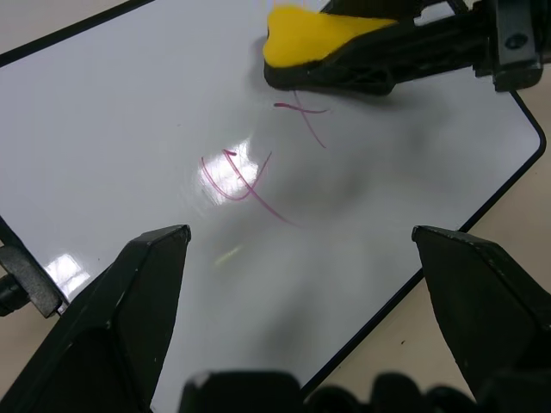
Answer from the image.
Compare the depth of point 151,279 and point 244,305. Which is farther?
Point 244,305

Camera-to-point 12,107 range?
Approximately 14.7 cm

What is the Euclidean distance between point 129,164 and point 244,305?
Approximately 8.5 cm

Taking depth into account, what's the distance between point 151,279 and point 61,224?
Approximately 9.7 cm

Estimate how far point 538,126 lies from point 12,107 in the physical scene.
Approximately 31.4 cm

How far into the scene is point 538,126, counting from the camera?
Approximately 23.7 cm

